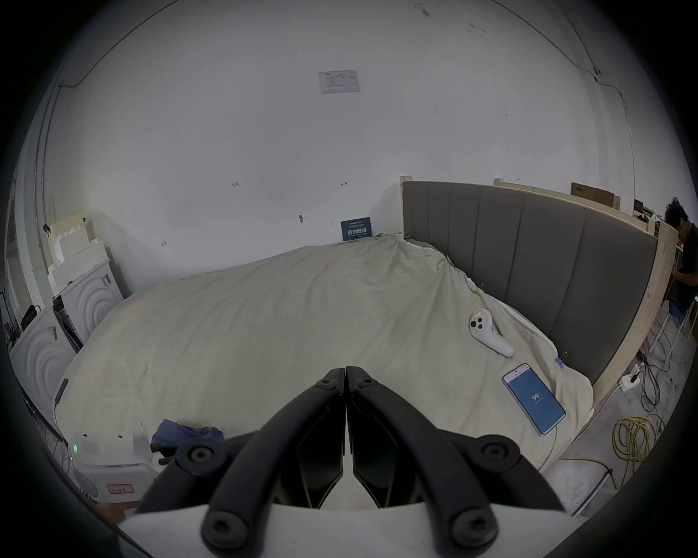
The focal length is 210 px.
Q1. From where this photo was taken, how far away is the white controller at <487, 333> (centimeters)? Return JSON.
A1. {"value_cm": 36.9}

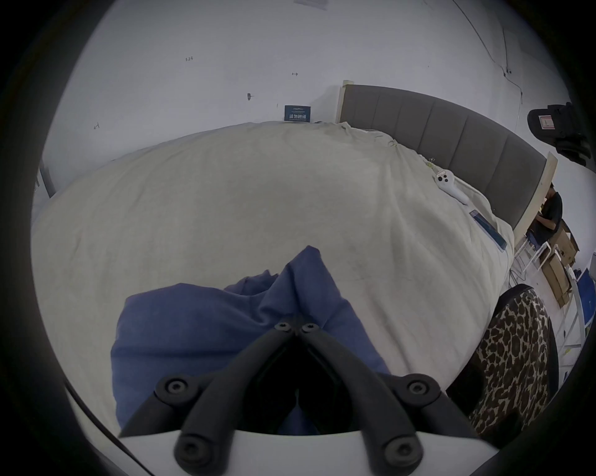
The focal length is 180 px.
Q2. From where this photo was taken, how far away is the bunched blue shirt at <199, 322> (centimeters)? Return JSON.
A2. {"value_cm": 10.3}

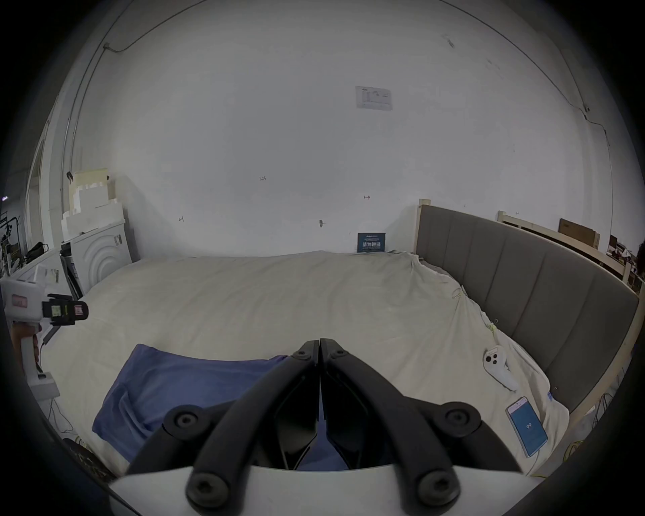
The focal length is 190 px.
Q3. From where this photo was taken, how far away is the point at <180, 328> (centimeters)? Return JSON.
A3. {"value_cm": 46.1}

